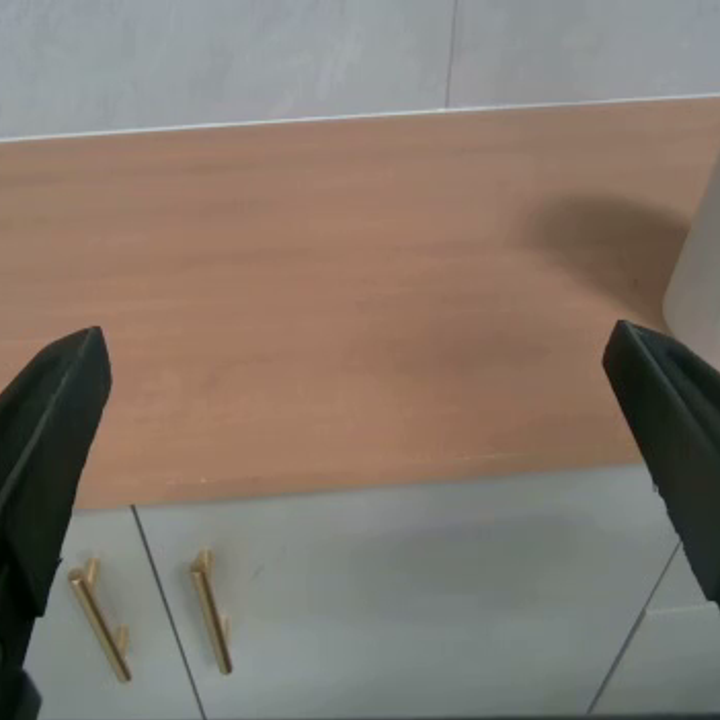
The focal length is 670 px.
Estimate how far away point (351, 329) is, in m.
0.510
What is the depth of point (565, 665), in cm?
67.5
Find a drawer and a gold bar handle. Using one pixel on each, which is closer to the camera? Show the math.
Drawer: at (425, 602), depth: about 54.6 cm
Gold bar handle: at (83, 577), depth: about 44.4 cm
Depths: 44.4 < 54.6
Closer to the camera: gold bar handle
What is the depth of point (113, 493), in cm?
39.4
